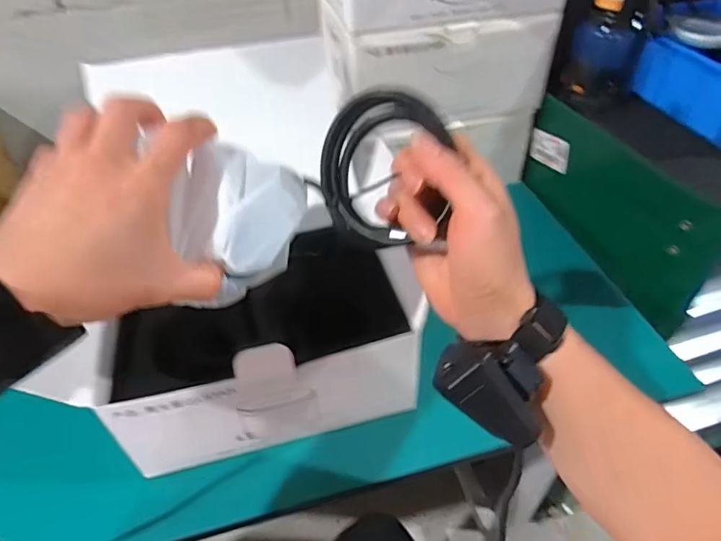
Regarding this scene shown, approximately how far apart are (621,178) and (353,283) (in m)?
0.364

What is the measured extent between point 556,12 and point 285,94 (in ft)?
1.133

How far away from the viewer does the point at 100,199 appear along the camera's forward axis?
0.805 ft

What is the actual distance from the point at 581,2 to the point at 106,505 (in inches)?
29.67

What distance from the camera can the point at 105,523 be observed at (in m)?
0.437

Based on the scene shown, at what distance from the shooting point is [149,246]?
0.860 feet

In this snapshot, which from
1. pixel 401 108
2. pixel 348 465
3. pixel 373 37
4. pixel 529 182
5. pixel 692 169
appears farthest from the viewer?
pixel 529 182

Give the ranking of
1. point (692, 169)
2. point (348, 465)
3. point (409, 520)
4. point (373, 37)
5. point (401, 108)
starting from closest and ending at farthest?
point (401, 108)
point (348, 465)
point (373, 37)
point (692, 169)
point (409, 520)

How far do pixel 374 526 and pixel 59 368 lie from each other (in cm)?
47.1

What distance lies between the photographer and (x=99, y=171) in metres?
0.254

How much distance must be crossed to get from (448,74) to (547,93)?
16.0 cm

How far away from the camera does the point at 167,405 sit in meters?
0.401

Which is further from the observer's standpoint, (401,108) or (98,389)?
(98,389)

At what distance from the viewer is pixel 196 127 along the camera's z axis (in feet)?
0.946

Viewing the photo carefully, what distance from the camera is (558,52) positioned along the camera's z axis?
25.84 inches

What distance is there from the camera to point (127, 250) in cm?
25.3

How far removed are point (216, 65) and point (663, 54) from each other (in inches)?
22.49

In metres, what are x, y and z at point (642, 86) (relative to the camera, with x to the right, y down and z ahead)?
(0.391, -0.255, 0.697)

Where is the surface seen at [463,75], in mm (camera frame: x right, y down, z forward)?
(130, -247, 635)

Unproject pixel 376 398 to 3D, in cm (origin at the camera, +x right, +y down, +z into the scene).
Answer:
(1.4, 11.5, 45.1)

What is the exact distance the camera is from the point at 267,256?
29.8 centimetres

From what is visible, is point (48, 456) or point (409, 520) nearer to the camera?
point (48, 456)

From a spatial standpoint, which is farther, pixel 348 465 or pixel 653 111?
pixel 653 111
